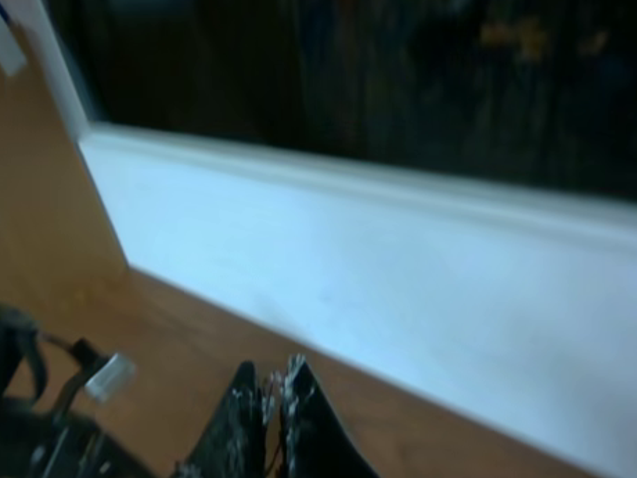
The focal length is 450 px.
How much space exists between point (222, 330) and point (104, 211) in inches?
17.16

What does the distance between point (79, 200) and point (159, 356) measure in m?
0.423

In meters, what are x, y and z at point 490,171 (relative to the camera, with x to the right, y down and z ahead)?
(0.203, -0.081, 0.559)

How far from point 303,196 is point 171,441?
1.534 feet

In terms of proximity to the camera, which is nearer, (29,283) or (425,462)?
(425,462)

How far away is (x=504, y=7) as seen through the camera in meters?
0.461

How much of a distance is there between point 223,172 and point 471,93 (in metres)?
0.400

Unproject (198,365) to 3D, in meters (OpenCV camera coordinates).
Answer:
(-0.235, 0.247, 0.861)

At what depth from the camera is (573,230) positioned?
1.600 ft

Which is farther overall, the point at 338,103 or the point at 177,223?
the point at 177,223

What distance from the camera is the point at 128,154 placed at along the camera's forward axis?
0.881 metres

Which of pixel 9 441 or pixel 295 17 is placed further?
pixel 295 17

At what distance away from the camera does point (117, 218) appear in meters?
1.065

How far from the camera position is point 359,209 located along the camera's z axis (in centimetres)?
62.7

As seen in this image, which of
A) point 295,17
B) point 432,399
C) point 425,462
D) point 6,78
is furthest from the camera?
point 6,78

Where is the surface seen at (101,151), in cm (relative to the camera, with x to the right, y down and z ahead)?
(-47.2, -19.0, 93.0)

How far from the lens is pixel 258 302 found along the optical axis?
0.911m

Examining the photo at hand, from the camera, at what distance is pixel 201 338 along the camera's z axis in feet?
3.015

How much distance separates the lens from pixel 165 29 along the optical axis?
729 mm

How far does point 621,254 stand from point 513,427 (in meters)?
0.348

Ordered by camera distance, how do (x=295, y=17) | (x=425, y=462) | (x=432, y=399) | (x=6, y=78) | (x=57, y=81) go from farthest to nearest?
(x=57, y=81) > (x=6, y=78) > (x=432, y=399) > (x=425, y=462) > (x=295, y=17)

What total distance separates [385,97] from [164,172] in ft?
1.524

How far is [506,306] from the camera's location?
0.585 meters
